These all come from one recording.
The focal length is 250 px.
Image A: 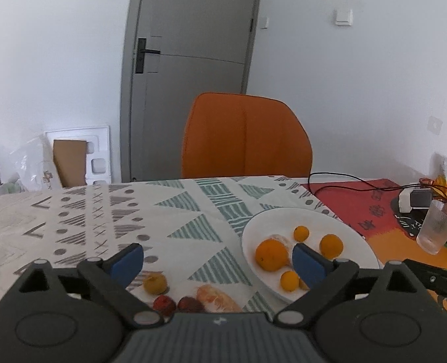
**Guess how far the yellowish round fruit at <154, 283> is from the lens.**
24.6 cm

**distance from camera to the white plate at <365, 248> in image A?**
32.1 cm

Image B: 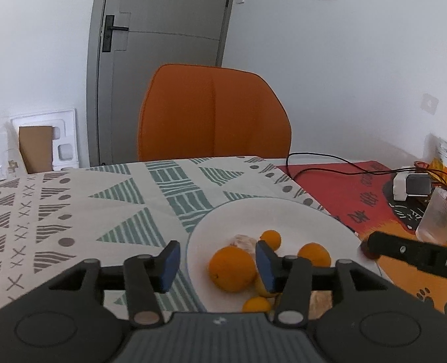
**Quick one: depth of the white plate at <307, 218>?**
29.3 cm

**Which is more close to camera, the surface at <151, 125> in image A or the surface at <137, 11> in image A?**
The surface at <137, 11> in image A

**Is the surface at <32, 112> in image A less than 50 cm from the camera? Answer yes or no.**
No

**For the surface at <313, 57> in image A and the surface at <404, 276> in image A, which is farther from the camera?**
The surface at <313, 57> in image A

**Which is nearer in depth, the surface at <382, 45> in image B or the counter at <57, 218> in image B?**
The counter at <57, 218> in image B

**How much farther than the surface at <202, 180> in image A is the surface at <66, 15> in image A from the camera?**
49.5 cm

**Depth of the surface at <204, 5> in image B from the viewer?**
130.0 cm

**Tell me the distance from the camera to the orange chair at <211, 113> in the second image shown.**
70.5 cm

